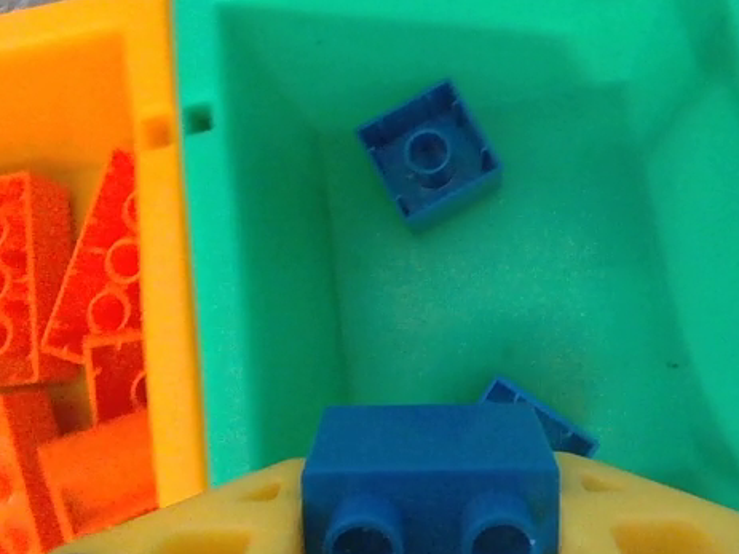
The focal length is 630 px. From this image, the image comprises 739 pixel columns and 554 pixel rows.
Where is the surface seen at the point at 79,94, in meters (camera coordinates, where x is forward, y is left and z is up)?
(0.161, 0.073, 0.046)

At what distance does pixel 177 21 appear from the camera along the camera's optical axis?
132mm

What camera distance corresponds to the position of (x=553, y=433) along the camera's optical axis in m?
0.161

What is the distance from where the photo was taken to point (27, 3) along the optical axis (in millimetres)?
235

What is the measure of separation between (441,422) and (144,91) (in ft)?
0.308

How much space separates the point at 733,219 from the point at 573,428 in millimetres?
66

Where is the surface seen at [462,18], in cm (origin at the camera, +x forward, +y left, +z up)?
(14.2, -2.2, 6.1)

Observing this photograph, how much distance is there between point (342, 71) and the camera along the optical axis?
16.3 cm

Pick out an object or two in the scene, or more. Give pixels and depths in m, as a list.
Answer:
- held blue brick (430, 508): 0.076 m

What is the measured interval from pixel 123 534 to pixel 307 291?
95 millimetres

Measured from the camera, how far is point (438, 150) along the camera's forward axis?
7.02 inches

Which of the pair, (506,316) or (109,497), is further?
(506,316)

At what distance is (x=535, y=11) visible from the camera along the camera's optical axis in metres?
0.142

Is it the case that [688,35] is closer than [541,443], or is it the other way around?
[541,443]

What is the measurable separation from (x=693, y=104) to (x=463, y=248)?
7.7 centimetres

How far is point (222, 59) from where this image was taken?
0.427ft

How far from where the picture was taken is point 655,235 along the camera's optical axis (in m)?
0.179

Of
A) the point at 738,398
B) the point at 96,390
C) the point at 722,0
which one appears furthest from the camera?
the point at 96,390
